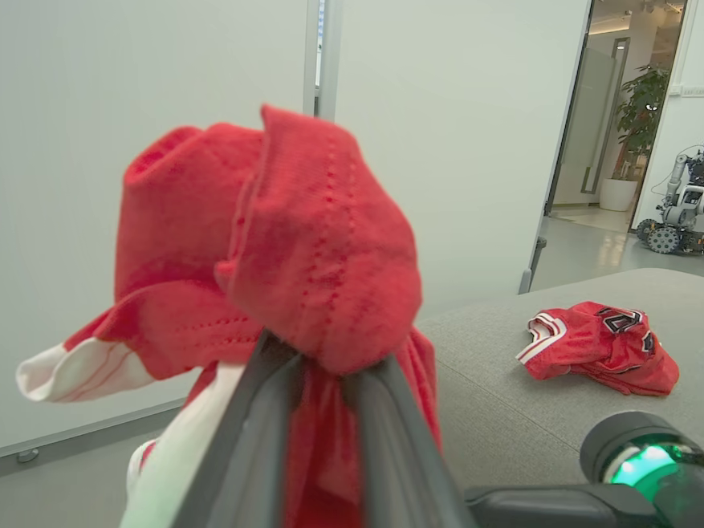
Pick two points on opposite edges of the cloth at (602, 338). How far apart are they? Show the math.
Actual size ≈ 9.7 cm
Endpoints: (595, 379), (608, 306)
Size in the image = √((608 - 595)² + (379 - 306)²) = 74 px
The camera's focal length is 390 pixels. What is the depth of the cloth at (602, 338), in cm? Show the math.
Depth = focal length · actual size / size in the image = 390 · 9.7 / 74 = 51.1 cm
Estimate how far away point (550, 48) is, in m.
1.210
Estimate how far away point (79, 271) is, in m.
0.693
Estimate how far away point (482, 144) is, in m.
1.169
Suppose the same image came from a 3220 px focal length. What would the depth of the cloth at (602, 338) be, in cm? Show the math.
Depth = focal length · actual size / size in the image = 3220 · 9.7 / 74 = 422.1 cm
